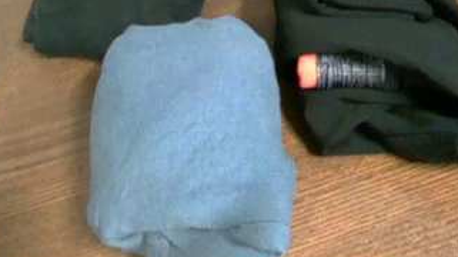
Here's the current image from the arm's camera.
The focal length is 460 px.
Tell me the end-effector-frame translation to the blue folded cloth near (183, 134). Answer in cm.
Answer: Move the gripper 1.1 cm to the left, 3.5 cm down and 9.3 cm forward.
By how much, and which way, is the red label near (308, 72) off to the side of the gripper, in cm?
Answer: It comes to 5.2 cm to the right.
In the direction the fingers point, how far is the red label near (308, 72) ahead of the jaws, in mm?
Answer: About 150 mm.
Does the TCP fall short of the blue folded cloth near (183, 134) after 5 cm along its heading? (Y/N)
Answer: Y
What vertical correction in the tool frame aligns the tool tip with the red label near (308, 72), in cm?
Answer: In the end effector's frame, the vertical correction needed to align with the red label near (308, 72) is 3.2 cm down.
